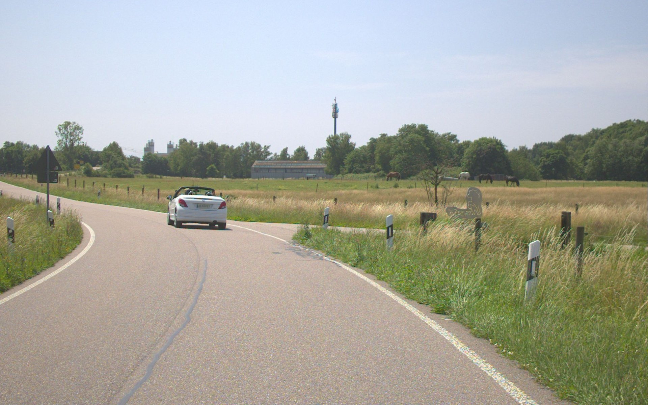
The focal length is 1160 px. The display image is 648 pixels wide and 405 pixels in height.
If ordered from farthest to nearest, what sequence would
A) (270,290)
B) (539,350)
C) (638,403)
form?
(270,290) → (539,350) → (638,403)

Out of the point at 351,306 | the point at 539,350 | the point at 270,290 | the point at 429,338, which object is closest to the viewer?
the point at 539,350

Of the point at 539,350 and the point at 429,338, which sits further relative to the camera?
the point at 429,338

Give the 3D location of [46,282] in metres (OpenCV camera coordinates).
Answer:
(-4.82, 1.46, 20.23)

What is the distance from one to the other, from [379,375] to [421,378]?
41cm

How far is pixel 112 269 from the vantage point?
77.9ft

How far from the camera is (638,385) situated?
7224mm

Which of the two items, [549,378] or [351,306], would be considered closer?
[549,378]

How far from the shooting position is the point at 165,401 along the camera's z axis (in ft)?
28.5

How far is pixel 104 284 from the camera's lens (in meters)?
19.9

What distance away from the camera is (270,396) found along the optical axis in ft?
29.0

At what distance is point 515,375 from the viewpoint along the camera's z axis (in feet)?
32.8

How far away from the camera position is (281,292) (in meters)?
18.0

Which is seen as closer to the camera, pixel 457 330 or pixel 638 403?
pixel 638 403

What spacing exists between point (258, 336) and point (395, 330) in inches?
67.1

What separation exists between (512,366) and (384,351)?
151cm

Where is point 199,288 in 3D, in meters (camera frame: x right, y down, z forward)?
(-1.95, 1.43, 18.51)

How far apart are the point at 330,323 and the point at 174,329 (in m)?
1.95

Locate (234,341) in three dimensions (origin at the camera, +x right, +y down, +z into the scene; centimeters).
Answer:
(-92, 149, 1208)

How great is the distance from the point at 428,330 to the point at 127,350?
3630 millimetres

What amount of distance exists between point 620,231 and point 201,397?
33.0 metres

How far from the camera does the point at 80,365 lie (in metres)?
10.7

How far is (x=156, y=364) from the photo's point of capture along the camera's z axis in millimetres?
10580
